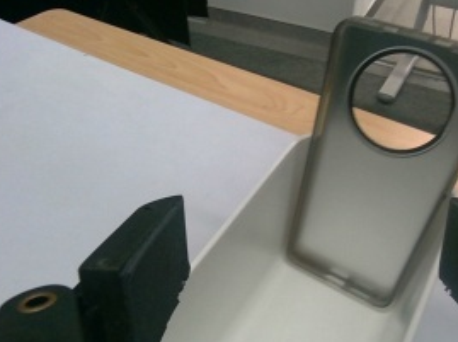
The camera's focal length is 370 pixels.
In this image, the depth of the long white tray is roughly 23.6 centimeters.
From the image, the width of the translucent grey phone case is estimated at 8.1 centimeters.
